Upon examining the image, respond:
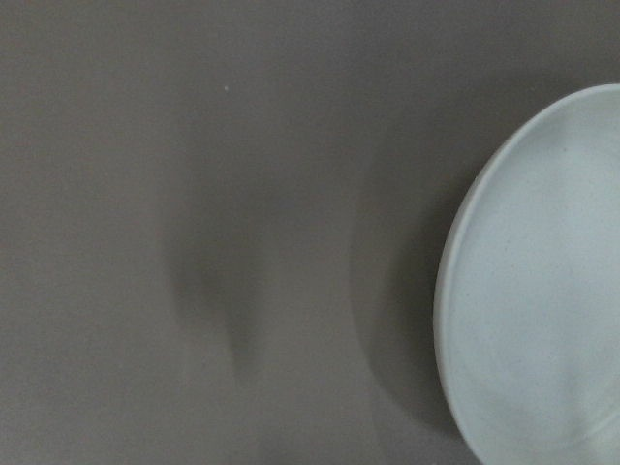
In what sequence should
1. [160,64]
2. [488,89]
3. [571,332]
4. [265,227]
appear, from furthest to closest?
[571,332] > [488,89] > [265,227] > [160,64]

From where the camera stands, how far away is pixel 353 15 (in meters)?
0.183

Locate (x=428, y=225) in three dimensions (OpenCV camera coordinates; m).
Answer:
(0.055, -0.005, 0.208)

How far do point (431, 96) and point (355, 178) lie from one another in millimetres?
52

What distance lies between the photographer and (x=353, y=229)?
0.637ft

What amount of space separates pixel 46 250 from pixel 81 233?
12 millimetres

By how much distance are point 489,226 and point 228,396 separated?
140 millimetres

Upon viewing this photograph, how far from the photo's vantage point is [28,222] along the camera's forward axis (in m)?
0.150

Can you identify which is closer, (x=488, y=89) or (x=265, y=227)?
(x=265, y=227)

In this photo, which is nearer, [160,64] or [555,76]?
[160,64]

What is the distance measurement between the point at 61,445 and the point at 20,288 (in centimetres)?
5.9

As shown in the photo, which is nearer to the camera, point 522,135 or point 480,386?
point 522,135

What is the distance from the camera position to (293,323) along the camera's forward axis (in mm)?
189

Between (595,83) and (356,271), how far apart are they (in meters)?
0.166

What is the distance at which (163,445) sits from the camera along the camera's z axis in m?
0.176

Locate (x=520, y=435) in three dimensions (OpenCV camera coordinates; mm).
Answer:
(106, 101, 227)

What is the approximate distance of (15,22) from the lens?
5.61 inches

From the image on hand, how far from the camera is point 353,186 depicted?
192mm

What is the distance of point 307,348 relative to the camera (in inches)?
7.60

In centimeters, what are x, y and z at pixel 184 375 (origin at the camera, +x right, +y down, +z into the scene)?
(-4.9, 5.5, 17.5)

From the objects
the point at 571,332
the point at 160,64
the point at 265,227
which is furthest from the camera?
the point at 571,332

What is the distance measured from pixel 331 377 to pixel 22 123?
0.501 ft

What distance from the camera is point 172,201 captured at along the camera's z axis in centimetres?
16.6
